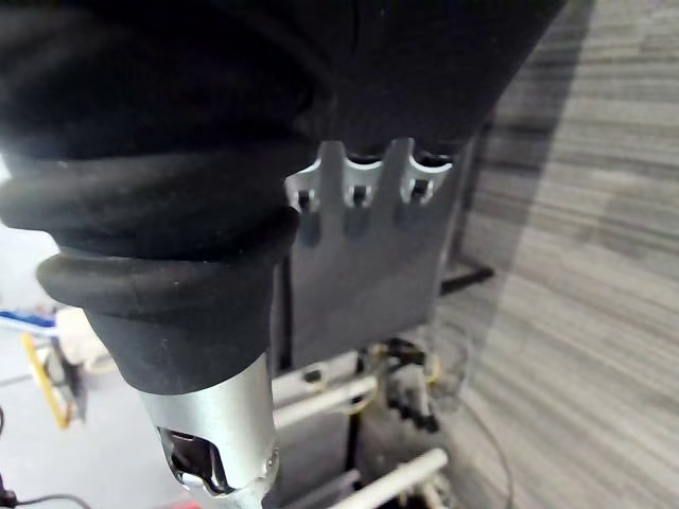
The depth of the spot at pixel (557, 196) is 61 cm.
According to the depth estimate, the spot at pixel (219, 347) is 6 cm from the camera.
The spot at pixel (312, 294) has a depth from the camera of 51 cm.
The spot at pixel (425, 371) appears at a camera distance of 106 cm.
